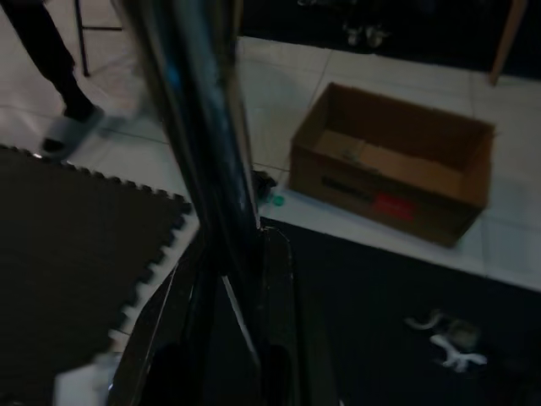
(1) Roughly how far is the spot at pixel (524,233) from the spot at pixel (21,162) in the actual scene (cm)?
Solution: About 132.3 cm apart.
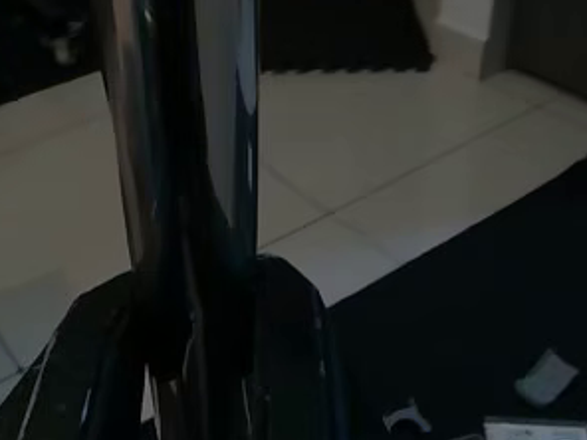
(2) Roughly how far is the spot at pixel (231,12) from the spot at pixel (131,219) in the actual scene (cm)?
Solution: About 2.7 cm apart.
